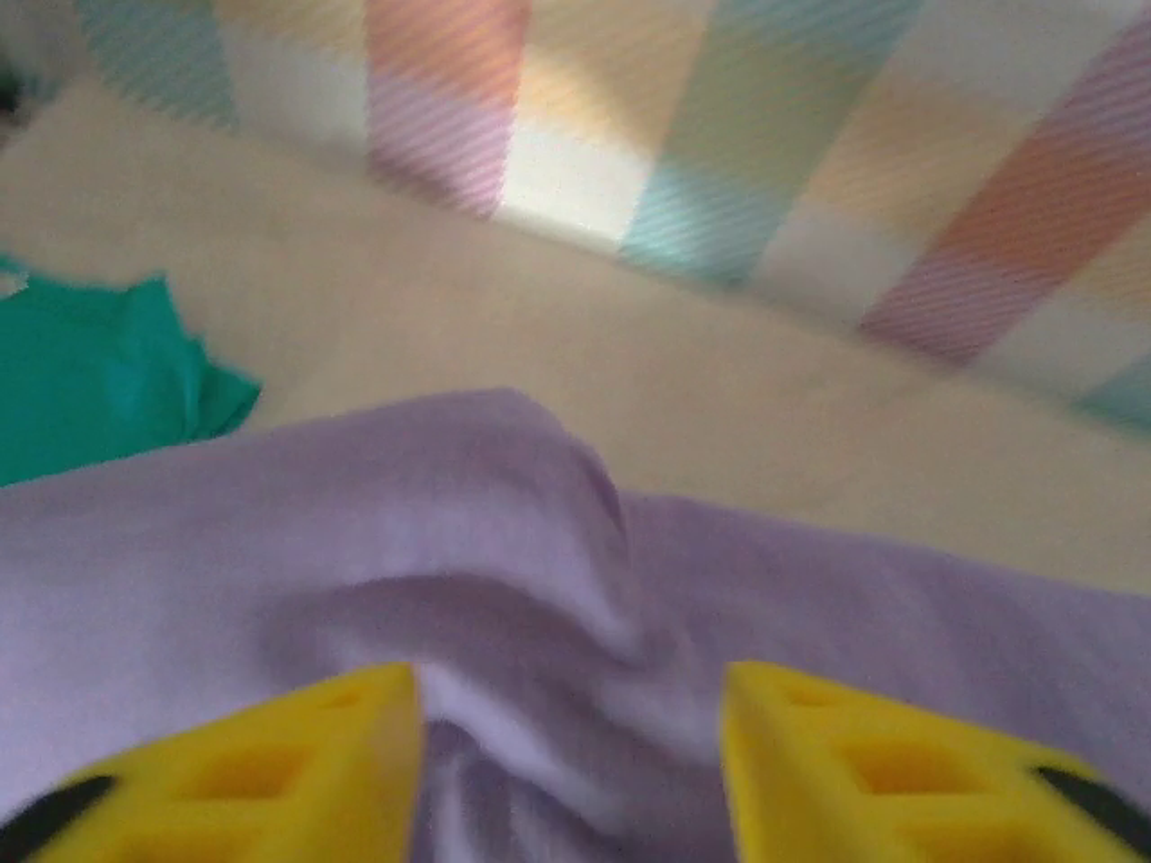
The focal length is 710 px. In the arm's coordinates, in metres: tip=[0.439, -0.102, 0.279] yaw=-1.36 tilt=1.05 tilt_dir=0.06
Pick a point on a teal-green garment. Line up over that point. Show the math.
Teal-green garment: at (105, 378)
Where the gripper would land: (418, 830)
Gap right in the picture ≈ -0.160 m
Gap up in the picture ≈ 0.171 m
Picture right, in the arm's axes = (cos(yaw), sin(yaw)) = (cos(-1.36), sin(-1.36)) = (0.209, -0.978)
Picture up, in the arm's axes = (-sin(yaw), cos(yaw)) = (0.978, 0.209)
Move = gap right × picture right + gap up × picture up = -0.160 × (0.209, -0.978) + 0.171 × (0.978, 0.209) = (0.134, 0.192) m
Target = tip + move = (0.439, -0.102) + (0.134, 0.192) = (0.573, 0.090) m
Distance to move = √(0.134² + 0.192²) = 0.234 m
Lined up before the move (within 0.02 m)? 0.234 ≥ 0.02, so no
